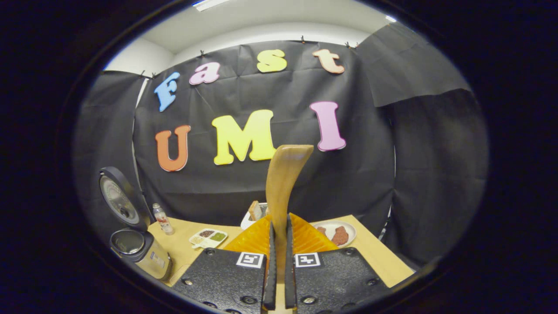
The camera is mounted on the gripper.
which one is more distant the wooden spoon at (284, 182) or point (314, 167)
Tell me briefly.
Point (314, 167) sits farther back.
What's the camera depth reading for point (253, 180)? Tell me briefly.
It's about 27.1 inches away.
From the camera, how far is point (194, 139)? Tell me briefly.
26.4 inches, roughly.
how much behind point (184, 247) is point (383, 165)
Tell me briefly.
It's 11.0 inches farther away.
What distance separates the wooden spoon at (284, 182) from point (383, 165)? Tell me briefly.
Straight line: 32.2 inches.
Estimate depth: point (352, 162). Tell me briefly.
I'd estimate 26.7 inches.
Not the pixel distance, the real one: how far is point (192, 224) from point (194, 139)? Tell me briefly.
I'd say 21.4 inches.
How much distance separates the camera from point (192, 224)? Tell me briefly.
23.0 inches from the camera.
